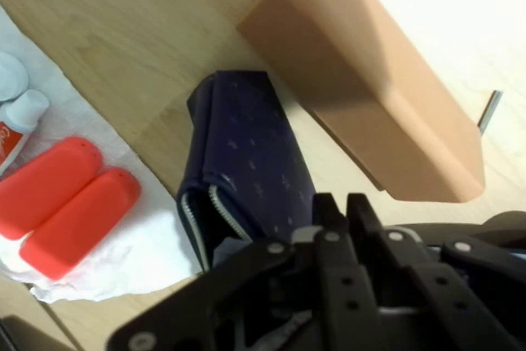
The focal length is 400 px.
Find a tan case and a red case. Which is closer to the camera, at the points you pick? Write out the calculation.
Tan case: at (320, 27), depth ≈ 19.3 cm
Red case: at (67, 236), depth ≈ 31.2 cm
Compare the depths: 19.3 < 31.2
Closer: tan case
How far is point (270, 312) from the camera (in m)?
0.123
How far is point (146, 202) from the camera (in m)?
0.315
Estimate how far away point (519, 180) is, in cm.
29.6
